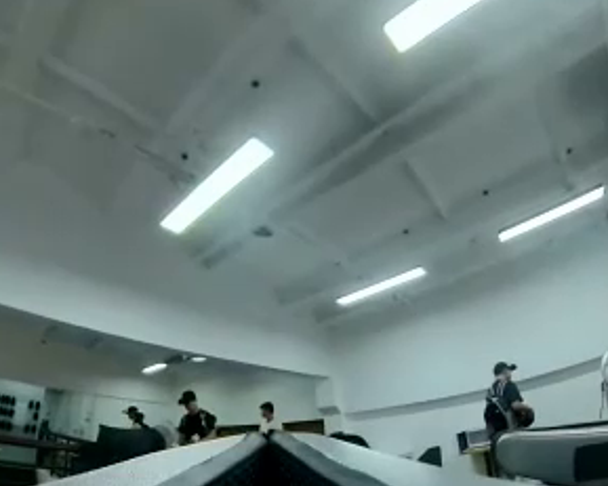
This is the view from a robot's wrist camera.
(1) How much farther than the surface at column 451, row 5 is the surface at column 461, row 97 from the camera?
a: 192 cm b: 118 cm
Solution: b
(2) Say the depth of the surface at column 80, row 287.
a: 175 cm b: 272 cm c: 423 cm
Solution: b
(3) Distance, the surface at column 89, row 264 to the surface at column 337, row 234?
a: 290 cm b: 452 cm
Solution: a
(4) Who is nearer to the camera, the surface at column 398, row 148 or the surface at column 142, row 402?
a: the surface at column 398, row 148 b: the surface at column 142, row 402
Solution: a
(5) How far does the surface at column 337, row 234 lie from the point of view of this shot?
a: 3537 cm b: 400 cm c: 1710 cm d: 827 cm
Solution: b
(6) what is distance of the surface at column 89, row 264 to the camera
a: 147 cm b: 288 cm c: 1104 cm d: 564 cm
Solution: b
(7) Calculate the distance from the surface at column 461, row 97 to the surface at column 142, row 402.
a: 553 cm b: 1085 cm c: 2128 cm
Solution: a
